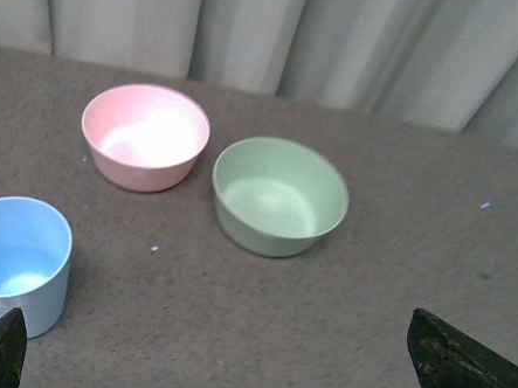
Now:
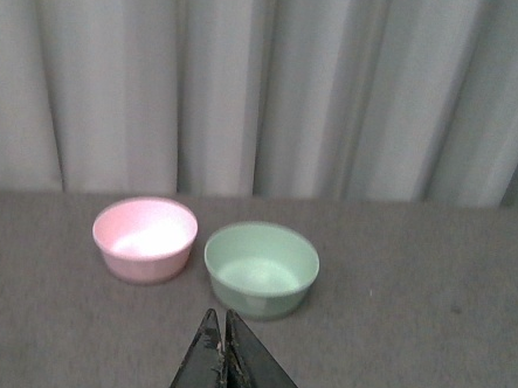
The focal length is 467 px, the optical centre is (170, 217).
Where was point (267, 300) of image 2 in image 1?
[277, 240]
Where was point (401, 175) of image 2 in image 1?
[454, 99]
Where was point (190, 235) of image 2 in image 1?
[199, 144]
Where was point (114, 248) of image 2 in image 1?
[104, 145]
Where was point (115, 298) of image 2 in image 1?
[100, 205]
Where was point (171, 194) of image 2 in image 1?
[181, 81]
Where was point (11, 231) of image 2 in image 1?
out of view
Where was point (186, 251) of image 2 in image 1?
[191, 161]
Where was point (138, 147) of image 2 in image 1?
[150, 14]
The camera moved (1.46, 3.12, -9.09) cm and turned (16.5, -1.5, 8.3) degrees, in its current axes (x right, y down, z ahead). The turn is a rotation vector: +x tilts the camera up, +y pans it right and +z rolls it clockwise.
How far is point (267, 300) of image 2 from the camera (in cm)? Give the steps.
In image 1: (277, 240)
Lens distortion: small
Corrected for the turn = (277, 240) rotated by (-16.5, 1.5, -8.3) degrees = (309, 363)
Shift in y = 363 - 300 = 63 px
Pixels from centre = 363 - 217 = 146 px
Depth = (focal length * move down - pixels from centre * move ahead) / shift = (467 * 3.12 - 146 * (-9.09)) / 63 = (1457.04 - (-1327.14)) / 63 = 2784.18 / 63 = 44.2 cm
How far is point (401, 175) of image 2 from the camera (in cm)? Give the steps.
In image 1: (454, 99)
Lens distortion: small
Corrected for the turn = (454, 99) rotated by (-16.5, 1.5, -8.3) degrees = (449, 195)
Shift in x = 449 - 401 = 48 px
Pixels from centre = 449 - 170 = 279 px
Depth = (focal length * move right - pixels from centre * move ahead) / shift = (467 * 1.46 - 279 * (-9.09)) / 48 = (681.82 - (-2536.11)) / 48 = 3217.93 / 48 = 67.0 cm
